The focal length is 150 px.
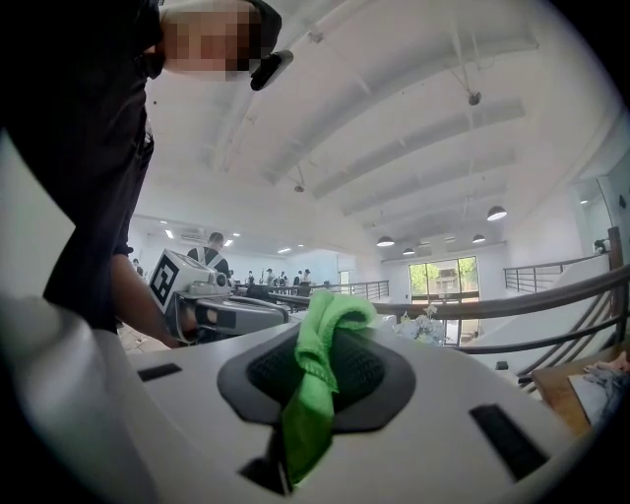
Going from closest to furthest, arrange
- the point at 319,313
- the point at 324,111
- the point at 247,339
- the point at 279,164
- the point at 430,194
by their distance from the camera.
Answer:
the point at 247,339 < the point at 319,313 < the point at 324,111 < the point at 279,164 < the point at 430,194

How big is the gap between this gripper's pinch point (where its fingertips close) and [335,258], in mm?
5365

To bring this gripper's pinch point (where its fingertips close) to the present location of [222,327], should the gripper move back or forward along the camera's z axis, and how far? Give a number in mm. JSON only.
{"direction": "forward", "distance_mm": 26}

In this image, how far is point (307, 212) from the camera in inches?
162.63

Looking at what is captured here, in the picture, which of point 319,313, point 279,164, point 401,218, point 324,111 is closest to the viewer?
point 319,313

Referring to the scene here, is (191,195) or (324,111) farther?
(191,195)

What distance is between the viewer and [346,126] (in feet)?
7.01

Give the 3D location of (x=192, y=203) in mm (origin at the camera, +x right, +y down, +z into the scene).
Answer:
(-2495, -920, 2360)

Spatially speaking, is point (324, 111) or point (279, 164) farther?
point (279, 164)

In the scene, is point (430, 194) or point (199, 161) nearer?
point (199, 161)

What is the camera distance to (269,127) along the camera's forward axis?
1971 mm

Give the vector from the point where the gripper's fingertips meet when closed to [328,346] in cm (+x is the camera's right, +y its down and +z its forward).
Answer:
(1.4, 1.2, -1.7)

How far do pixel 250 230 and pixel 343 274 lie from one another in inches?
137.72

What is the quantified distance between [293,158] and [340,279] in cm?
408.6

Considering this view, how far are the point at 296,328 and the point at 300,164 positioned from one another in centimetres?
351.9

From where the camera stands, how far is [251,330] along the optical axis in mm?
139

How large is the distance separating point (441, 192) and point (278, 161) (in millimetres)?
4297

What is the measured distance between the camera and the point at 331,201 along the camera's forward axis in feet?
14.41

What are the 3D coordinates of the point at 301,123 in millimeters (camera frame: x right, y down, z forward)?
(-271, -2070, 2000)

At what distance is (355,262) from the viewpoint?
17.003ft

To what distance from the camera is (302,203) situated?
404.5 cm

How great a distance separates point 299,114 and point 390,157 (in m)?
2.00

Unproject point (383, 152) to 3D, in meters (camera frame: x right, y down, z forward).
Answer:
(1.368, -2.049, 2.646)

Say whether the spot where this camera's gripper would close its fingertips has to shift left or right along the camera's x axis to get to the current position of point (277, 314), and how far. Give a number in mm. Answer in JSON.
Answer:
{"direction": "left", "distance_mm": 38}

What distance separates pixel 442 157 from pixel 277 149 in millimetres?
3485

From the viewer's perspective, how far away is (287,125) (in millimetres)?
2007

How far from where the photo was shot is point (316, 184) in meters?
3.75
